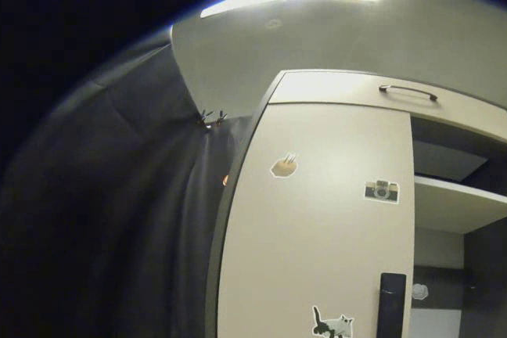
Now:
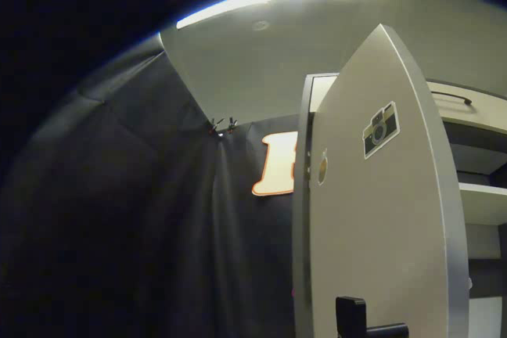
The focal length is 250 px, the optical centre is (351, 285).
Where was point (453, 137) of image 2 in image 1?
[418, 134]
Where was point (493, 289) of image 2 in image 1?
[452, 302]
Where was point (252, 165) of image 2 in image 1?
[229, 158]
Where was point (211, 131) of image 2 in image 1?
[199, 122]
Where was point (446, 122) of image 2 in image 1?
[413, 117]
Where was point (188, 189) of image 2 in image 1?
[164, 175]
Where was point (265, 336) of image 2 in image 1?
hidden
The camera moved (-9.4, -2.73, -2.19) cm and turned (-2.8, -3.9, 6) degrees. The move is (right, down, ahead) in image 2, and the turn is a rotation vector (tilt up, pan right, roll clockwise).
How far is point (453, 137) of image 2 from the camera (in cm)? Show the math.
Same point in image 1: (418, 134)
Lens distortion: too large to triangulate
Depth ≈ 42.1 cm
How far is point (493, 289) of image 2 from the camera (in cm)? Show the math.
Same point in image 1: (452, 302)
Lens distortion: too large to triangulate
Depth ≈ 65.2 cm
